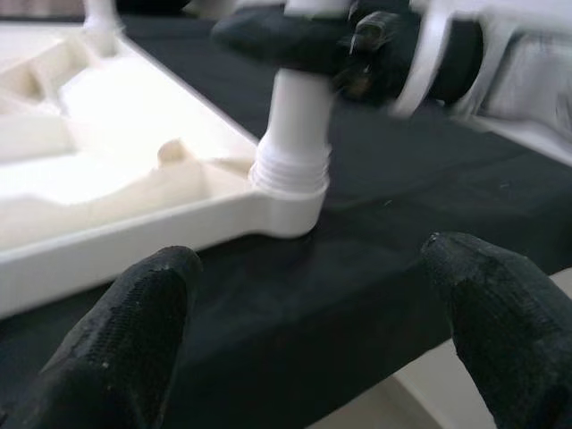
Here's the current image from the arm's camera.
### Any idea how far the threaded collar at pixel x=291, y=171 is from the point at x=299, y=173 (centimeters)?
About 0.6 cm.

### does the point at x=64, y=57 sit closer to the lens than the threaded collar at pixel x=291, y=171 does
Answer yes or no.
No.

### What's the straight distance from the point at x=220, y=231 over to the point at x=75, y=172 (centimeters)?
About 14.1 cm.

